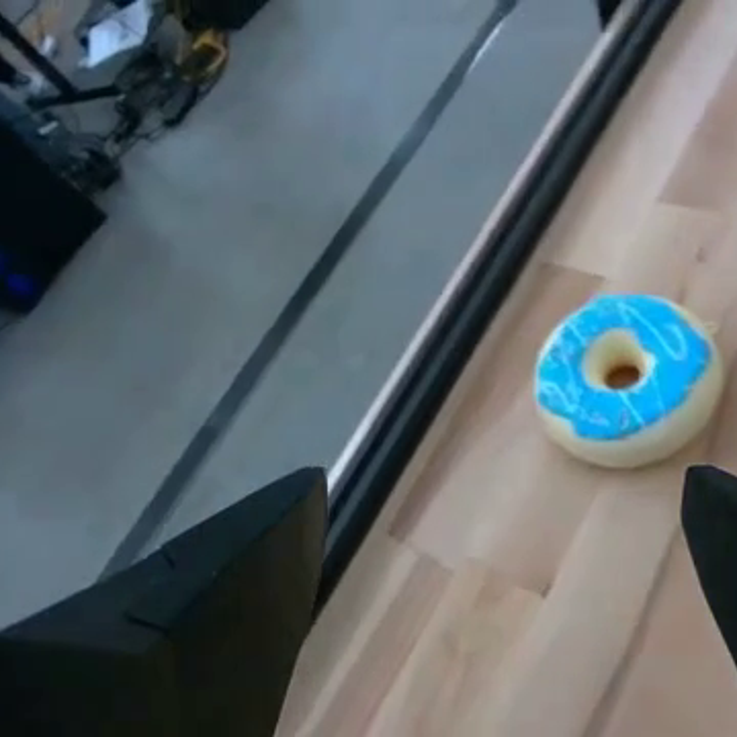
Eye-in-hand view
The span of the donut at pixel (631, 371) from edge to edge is 8 centimetres.
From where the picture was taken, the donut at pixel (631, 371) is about 31 centimetres away.
